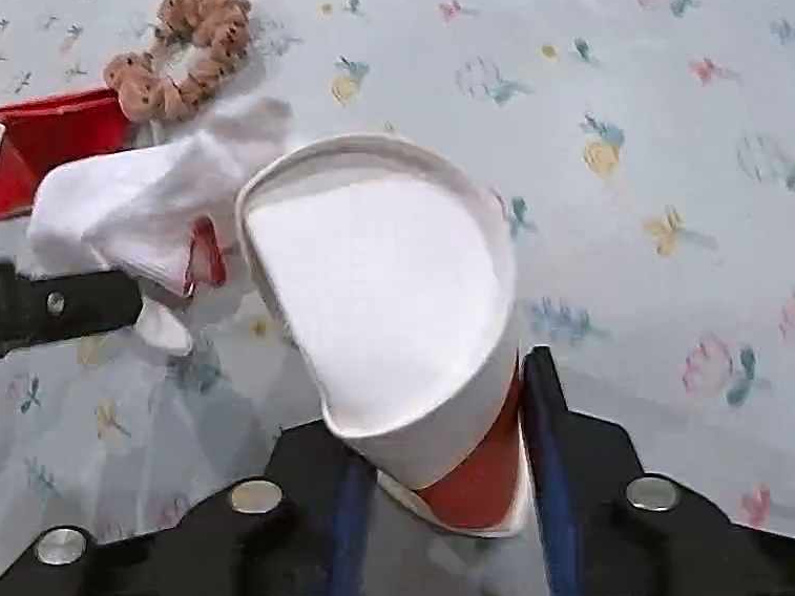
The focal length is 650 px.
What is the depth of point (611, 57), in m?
0.213
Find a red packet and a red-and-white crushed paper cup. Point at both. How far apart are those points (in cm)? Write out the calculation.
Red packet: pixel (57, 130), depth ≈ 23.6 cm
Red-and-white crushed paper cup: pixel (377, 253), depth ≈ 9.6 cm
Difference in the image plane ≈ 16.2 cm
Depth difference = 23.6 − 9.6 = 14.0 cm
Total distance = √(difference in the image plane² + depth difference²) = √(16.2² + 14.0²) = 21.4 cm
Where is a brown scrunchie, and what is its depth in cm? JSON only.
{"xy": [202, 17], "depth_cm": 25.7}
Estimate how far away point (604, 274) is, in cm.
17.7
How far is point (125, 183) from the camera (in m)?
0.187
